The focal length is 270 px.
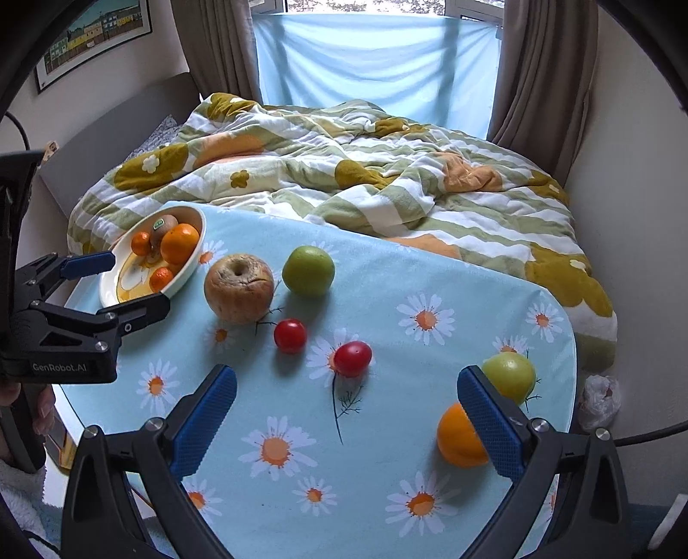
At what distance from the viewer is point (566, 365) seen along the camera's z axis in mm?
202

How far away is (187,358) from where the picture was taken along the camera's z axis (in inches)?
9.60

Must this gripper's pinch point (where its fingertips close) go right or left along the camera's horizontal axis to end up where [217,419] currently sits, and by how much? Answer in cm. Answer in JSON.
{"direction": "left", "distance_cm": 5.4}

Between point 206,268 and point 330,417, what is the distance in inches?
9.57

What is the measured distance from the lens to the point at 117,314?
0.337 ft

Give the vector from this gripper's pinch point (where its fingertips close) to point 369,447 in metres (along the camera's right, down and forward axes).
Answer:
(0.020, 0.093, 0.067)

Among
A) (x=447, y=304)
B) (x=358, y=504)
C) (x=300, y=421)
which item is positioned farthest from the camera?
(x=447, y=304)

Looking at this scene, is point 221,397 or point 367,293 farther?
point 367,293

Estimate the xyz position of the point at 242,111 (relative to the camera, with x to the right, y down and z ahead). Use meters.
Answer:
(-0.404, -0.728, 0.809)

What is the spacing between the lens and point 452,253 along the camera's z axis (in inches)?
19.69

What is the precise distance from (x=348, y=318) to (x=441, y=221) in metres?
0.48

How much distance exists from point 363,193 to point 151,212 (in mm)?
706

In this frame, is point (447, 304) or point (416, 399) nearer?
point (416, 399)

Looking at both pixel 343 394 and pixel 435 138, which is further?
pixel 435 138

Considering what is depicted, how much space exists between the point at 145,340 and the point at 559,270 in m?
0.70

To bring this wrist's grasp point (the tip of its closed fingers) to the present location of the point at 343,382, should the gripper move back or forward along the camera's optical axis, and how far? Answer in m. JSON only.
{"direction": "forward", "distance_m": 0.101}

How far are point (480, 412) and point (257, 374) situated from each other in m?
0.20

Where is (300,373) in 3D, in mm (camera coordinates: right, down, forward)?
(-41, 73, 236)

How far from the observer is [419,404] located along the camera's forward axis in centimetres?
21.5

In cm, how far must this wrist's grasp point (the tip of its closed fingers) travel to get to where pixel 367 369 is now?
11.4

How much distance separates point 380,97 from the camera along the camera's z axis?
3.666 feet

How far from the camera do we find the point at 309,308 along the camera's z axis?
10.81 inches

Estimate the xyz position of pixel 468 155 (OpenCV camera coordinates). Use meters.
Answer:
(0.470, -0.524, 0.816)

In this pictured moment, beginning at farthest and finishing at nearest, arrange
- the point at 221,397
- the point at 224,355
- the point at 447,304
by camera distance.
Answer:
1. the point at 447,304
2. the point at 224,355
3. the point at 221,397

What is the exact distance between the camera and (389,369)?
0.24m

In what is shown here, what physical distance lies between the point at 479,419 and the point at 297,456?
16.6cm

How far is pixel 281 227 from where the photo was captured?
1.141 ft
